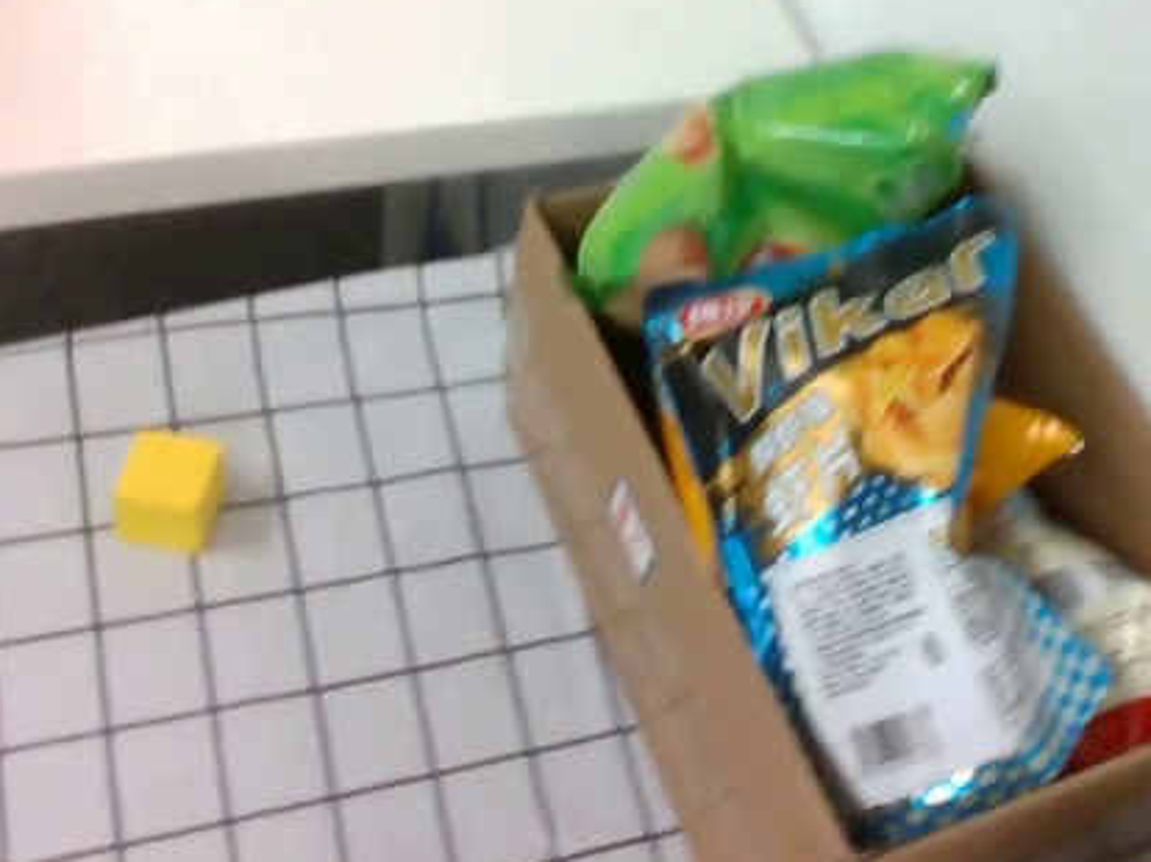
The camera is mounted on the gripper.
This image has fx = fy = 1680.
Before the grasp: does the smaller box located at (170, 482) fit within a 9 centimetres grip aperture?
Yes
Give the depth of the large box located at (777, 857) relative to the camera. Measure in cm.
59.1
